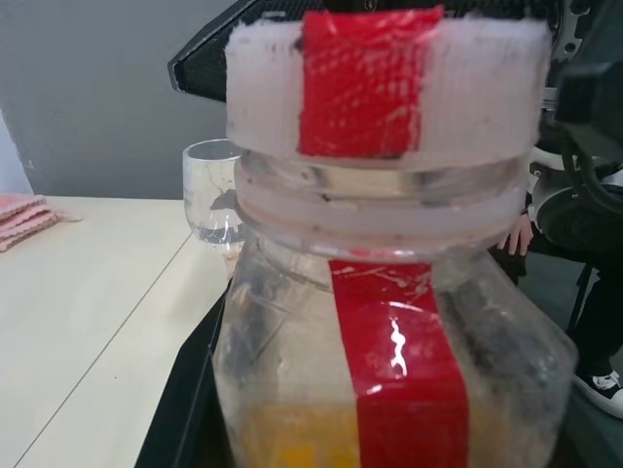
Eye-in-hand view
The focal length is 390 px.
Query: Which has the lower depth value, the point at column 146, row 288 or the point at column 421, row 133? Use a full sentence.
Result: Of the point at column 421, row 133 and the point at column 146, row 288, the one nearer the lens is the point at column 421, row 133.
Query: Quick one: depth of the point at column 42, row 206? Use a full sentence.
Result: The camera is separated from the point at column 42, row 206 by 21.1 in.
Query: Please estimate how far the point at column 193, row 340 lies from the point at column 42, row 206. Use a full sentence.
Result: As the crow flies, the point at column 193, row 340 to the point at column 42, row 206 is 23.2 in.
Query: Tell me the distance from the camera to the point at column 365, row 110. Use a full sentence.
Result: Seen from the camera, the point at column 365, row 110 lies at a depth of 2.3 in.
